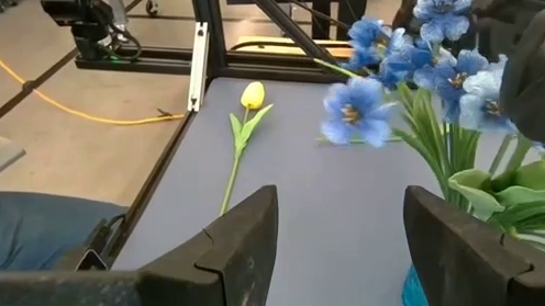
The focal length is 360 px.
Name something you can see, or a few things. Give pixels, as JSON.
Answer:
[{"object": "blue blossoms", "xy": [436, 65]}]

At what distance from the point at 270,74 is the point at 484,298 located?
629mm

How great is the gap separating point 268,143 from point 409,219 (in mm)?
446

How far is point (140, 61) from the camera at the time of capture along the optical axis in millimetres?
717

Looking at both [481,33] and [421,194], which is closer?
[421,194]

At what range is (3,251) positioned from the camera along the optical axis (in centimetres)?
69.8

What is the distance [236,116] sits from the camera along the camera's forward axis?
1.938ft

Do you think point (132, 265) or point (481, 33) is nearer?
point (481, 33)

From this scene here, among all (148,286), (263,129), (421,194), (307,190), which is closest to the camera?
(148,286)

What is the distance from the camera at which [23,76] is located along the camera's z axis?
8.077 feet

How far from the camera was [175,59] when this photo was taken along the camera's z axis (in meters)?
0.72

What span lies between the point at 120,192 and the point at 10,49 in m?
1.87

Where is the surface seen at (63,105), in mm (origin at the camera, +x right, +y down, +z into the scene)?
(-1206, -277, 2178)

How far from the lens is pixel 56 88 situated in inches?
91.87

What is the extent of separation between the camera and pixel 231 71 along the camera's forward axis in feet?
2.22

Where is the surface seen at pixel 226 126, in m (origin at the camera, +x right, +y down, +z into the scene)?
(-0.070, -0.042, 0.573)

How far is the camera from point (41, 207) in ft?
2.52

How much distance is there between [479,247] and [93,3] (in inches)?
29.40
